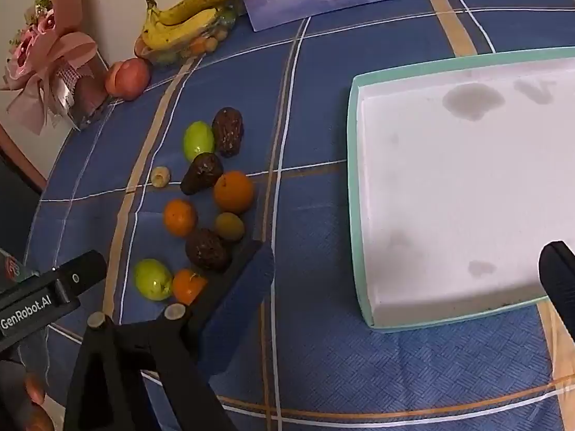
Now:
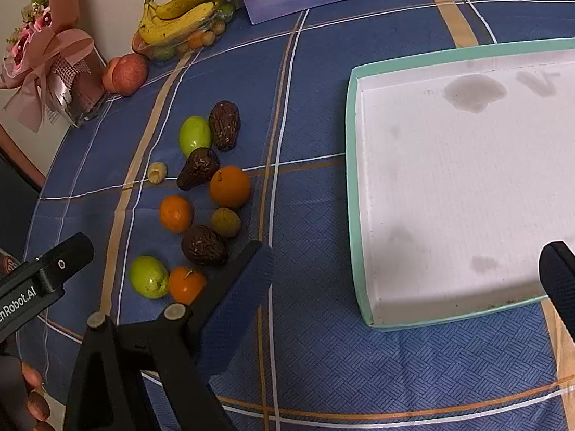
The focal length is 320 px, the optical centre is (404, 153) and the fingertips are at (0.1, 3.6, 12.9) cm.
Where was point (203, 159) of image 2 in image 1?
[206, 165]
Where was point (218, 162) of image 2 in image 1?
[221, 167]
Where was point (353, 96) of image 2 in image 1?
[354, 104]
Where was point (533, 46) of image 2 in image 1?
[531, 54]
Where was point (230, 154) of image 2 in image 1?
[234, 160]
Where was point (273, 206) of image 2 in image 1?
[276, 211]
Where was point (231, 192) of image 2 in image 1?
[234, 197]
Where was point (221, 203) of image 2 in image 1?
[225, 208]
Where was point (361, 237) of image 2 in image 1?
[362, 242]
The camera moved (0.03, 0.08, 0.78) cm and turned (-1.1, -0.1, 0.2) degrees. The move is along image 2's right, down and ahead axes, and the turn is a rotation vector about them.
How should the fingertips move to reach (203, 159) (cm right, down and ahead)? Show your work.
Same point in image 1: (206, 165)
Lens distortion: too large to triangulate
Estimated depth ≈ 26.8 cm
Right of the camera ≈ -19.7 cm
Down from the camera ≈ 0.7 cm
Offset = (right, down, depth) - fingertips = (-19.7, 0.7, 26.8) - (0.1, 3.6, 12.9) = (-19.8, -2.9, 13.9) cm
Is that point where the fingertips would close? no
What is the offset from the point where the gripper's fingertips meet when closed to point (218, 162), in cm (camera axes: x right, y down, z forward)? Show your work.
Same point in image 1: (221, 167)
Lens distortion: too large to triangulate
Estimated depth ≈ 28.4 cm
Right of the camera ≈ -18.8 cm
Down from the camera ≈ 0.9 cm
Offset = (right, down, depth) - fingertips = (-18.8, 0.9, 28.4) - (0.1, 3.6, 12.9) = (-18.9, -2.7, 15.5) cm
Is that point where the fingertips would close? no
